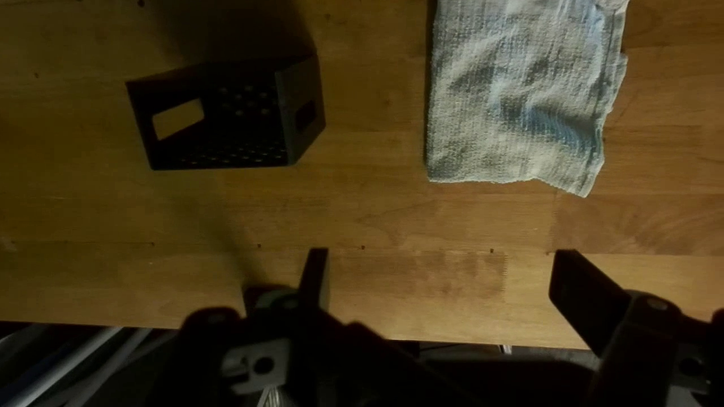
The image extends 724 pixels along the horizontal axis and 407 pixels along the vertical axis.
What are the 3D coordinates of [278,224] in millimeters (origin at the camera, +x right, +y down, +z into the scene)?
(-111, 24, 540)

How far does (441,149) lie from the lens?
454 millimetres

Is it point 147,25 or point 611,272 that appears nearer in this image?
point 147,25

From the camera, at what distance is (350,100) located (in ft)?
1.51

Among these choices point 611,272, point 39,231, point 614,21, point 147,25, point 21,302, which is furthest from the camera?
point 21,302

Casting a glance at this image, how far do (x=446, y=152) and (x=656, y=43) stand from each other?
0.726 ft

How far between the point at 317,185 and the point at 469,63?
8.74 inches

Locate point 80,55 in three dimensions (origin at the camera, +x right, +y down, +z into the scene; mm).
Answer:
(-325, -174, 476)

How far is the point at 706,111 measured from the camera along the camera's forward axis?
1.374ft

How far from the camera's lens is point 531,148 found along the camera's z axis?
42.6 cm

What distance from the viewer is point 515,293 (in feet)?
1.77

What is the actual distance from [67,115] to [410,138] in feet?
1.38

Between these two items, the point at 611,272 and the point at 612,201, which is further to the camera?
the point at 611,272

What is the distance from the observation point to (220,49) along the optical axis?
1.489ft

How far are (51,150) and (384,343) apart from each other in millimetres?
611

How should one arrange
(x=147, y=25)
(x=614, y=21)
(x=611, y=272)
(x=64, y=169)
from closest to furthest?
(x=614, y=21) → (x=147, y=25) → (x=611, y=272) → (x=64, y=169)

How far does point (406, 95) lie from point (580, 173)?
7.77 inches

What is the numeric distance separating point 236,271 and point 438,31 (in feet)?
1.32

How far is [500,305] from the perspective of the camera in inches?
21.67

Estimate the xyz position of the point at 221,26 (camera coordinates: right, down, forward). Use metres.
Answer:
(-0.152, -0.192, 0.443)

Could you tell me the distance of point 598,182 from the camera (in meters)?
0.46

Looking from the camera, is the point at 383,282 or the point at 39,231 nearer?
the point at 383,282

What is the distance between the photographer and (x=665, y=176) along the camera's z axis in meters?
0.45
